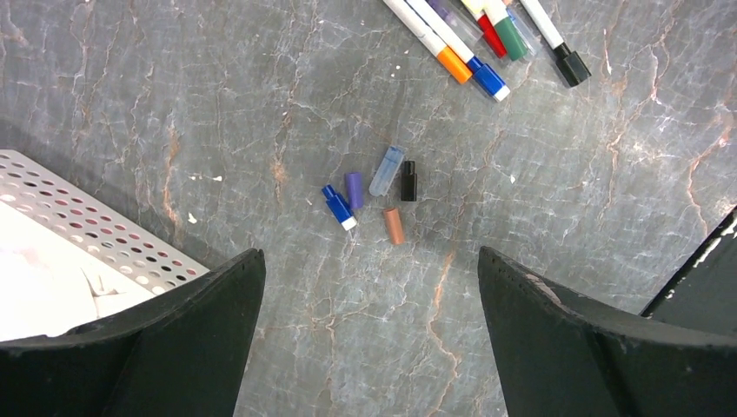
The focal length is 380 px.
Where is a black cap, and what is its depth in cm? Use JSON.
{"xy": [569, 62], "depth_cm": 28.1}
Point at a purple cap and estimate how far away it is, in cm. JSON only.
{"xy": [354, 187], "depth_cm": 31.6}
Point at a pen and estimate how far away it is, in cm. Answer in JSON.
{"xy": [418, 23], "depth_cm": 28.7}
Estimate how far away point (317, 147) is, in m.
0.323
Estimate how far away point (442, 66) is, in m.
0.301
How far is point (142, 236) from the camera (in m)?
0.336
